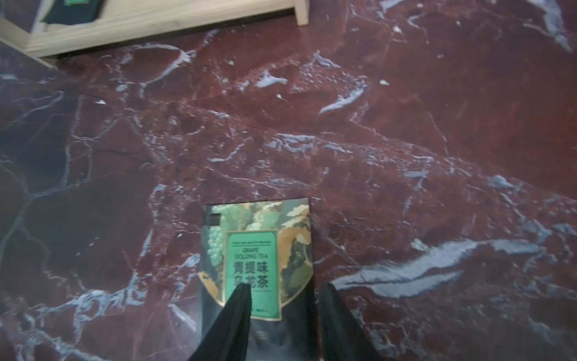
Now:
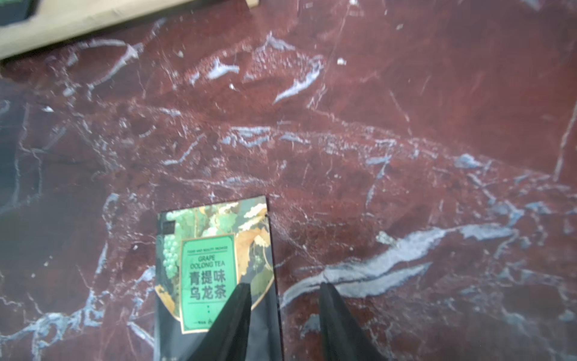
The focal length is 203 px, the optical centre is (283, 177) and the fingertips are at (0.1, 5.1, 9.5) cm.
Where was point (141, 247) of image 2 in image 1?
[185, 236]
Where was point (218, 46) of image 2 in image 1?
[268, 59]
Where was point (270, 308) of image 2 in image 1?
[308, 301]
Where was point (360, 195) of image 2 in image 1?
[397, 205]
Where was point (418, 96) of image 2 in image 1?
[455, 120]
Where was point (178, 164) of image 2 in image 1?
[225, 162]
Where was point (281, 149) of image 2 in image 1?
[323, 157]
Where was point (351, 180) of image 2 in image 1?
[389, 190]
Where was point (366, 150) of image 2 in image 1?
[405, 164]
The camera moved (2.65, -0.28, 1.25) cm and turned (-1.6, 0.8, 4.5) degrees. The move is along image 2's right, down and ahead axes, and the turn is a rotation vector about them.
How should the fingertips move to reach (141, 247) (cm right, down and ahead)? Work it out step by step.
In image 1: (185, 236)
Lens distortion: small
Without the rotation = (185, 236) rotated by (1.6, -0.8, -4.5) degrees = (187, 238)
Parallax in x = 187 - 141 = 46 px
Pixels from centre = 187 - 283 = -96 px
Depth = (focal length · move right - pixels from centre · move ahead) / parallax = (203 · 2.65 - (-96) · 1.25) / 46 = (537.95 - (-120)) / 46 = 657.95 / 46 = 14.3 cm
Right of the camera ≈ -10.0 cm
Down from the camera ≈ 4.6 cm
Offset = (right, down, depth) - fingertips = (-10.0, 4.6, 14.3) - (0.1, 5.1, 9.5) = (-10.1, -0.5, 4.8) cm
Between the fingers? no
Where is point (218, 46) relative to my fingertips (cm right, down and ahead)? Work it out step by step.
In image 1: (268, 59)
Lens distortion: small
Without the rotation = (268, 59) rotated by (1.6, -0.8, -4.5) degrees = (255, 53)
Parallax in x = 255 - 218 = 37 px
Pixels from centre = 255 - 283 = -28 px
Depth = (focal length · move right - pixels from centre · move ahead) / parallax = (203 · 2.65 - (-28) · 1.25) / 37 = (537.95 - (-35)) / 37 = 572.95 / 37 = 15.5 cm
Right of the camera ≈ -4.9 cm
Down from the camera ≈ -9.4 cm
Offset = (right, down, depth) - fingertips = (-4.9, -9.4, 15.5) - (0.1, 5.1, 9.5) = (-5.0, -14.5, 6.0) cm
Between the fingers? no
